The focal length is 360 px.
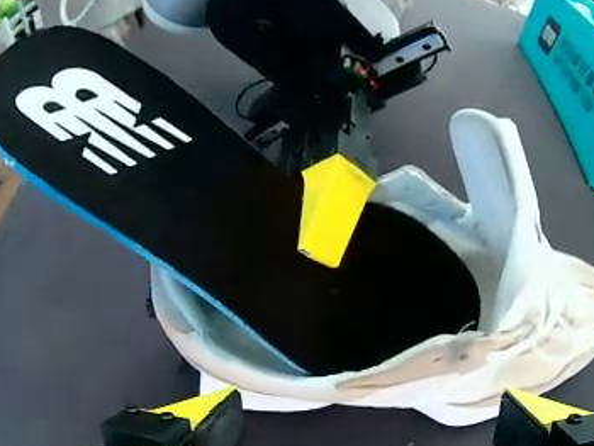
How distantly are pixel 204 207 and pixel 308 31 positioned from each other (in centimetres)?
11.0

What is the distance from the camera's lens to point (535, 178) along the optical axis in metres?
0.30

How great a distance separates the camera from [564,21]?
0.34m

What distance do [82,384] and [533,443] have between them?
26.9 cm

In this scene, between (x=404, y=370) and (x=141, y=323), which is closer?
(x=404, y=370)

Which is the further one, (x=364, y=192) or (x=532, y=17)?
(x=532, y=17)

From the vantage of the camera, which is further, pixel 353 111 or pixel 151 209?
pixel 353 111

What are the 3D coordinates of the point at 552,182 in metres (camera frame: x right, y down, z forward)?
(0.256, -0.050, 0.296)

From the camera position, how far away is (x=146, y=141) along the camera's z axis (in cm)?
10.4

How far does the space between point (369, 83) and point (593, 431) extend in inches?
6.57

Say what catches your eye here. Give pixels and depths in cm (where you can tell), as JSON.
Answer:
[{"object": "tongue", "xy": [482, 189]}, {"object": "black insole", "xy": [177, 206], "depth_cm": 10.7}]

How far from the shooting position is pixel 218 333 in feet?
0.45

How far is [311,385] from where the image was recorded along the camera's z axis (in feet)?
0.42

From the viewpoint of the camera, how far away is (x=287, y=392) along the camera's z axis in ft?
0.43

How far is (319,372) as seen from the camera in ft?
0.42

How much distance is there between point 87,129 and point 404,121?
1.025 feet

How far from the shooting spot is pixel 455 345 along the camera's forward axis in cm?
11.2

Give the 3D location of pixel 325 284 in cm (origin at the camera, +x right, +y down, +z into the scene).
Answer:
(1.1, 2.4, 14.0)
